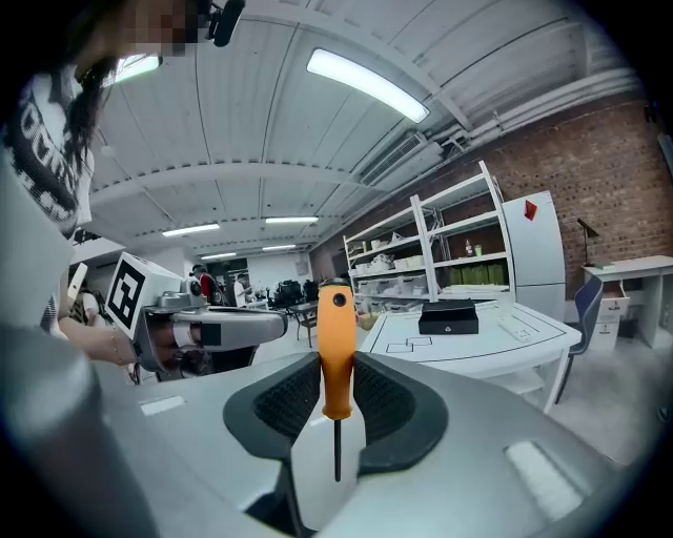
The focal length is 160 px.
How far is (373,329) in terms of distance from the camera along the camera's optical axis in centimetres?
79.1

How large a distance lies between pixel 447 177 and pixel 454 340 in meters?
2.756

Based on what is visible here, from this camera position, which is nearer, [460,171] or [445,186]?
[460,171]

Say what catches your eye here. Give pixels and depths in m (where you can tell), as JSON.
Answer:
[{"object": "orange-handled screwdriver", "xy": [334, 357]}, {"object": "container", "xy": [449, 316], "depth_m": 0.648}]

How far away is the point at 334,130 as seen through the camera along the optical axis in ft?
5.515

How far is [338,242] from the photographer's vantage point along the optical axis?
5.495 meters

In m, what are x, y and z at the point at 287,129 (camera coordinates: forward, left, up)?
(1.525, 0.580, 1.762)

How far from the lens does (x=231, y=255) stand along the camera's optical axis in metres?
5.077

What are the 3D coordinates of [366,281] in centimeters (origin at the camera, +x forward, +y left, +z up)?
(309.7, -62.8, -17.2)

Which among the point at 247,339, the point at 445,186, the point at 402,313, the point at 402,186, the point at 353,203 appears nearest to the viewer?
the point at 247,339

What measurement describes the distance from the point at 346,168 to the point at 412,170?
115.9cm

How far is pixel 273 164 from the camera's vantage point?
6.853 feet

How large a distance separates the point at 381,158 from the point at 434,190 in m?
1.072

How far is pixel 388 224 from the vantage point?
108.21 inches

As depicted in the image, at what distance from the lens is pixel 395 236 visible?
8.823 ft

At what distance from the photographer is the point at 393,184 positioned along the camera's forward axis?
269.9 cm

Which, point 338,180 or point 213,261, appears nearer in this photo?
point 338,180

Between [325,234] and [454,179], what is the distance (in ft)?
14.699
